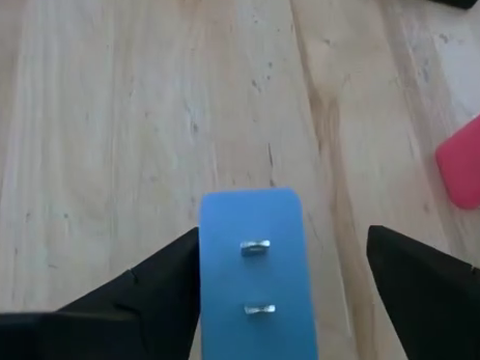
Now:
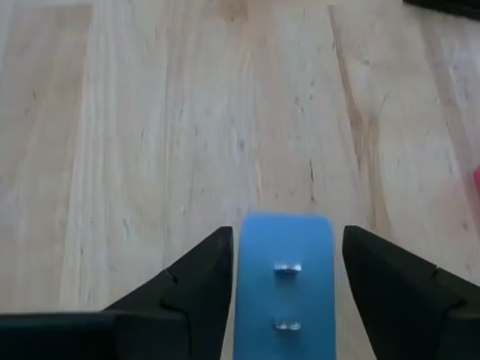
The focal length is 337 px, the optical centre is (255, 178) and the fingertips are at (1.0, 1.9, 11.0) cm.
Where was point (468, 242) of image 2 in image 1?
[429, 224]
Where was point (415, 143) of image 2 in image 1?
[376, 125]
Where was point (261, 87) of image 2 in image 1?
[216, 68]
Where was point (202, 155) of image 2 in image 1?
[153, 139]
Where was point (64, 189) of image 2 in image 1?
out of view
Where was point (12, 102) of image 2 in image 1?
out of view
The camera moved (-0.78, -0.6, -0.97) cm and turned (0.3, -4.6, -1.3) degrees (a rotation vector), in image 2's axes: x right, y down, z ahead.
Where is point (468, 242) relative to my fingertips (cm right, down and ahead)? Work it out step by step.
Match in image 1: (429, 224)
Lens distortion: small
Corrected for the turn = (429, 224) rotated by (-0.3, 4.6, 1.3) degrees = (464, 232)
Disparity in y = 232 - 242 = -10 px
Pixels from centre = 232 - 178 = 54 px
Depth = (focal length × move down - pixels from centre × move ahead) / disparity = (337 × (-0.6) - 54 × (-0.97)) / (-10) = (-202.2 - (-52.38)) / (-10) = -149.82 / (-10) = 15.0 cm
Right of the camera = (x - centre x) × depth / focal length = (468 - 255) × 15.0 / 337 = 9.5 cm
Down from the camera = (y - centre y) × depth / focal length = (242 - 178) × 15.0 / 337 = 2.8 cm
From the fingertips = (right, down, depth) - fingertips = (9.5, 2.8, 15.0) - (1.0, 1.9, 11.0) = (8.5, 0.9, 4.0) cm
Between the fingers? no
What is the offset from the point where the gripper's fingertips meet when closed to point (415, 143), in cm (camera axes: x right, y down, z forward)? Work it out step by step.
Match in image 1: (376, 125)
Lens distortion: small
Corrected for the turn = (376, 125) rotated by (-0.3, 4.6, 1.3) degrees = (409, 128)
Disparity in y = 128 - 143 = -15 px
Pixels from centre = 128 - 178 = -50 px
Depth = (focal length × move down - pixels from centre × move ahead) / disparity = (337 × (-0.6) - (-50) × (-0.97)) / (-15) = (-202.2 - 48.5) / (-15) = -250.7 / (-15) = 16.7 cm
Right of the camera = (x - centre x) × depth / focal length = (415 - 255) × 16.7 / 337 = 7.9 cm
Down from the camera = (y - centre y) × depth / focal length = (143 - 178) × 16.7 / 337 = -1.7 cm
From the fingertips = (right, down, depth) - fingertips = (7.9, -1.7, 16.7) - (1.0, 1.9, 11.0) = (6.9, -3.6, 5.7) cm
Between the fingers? no
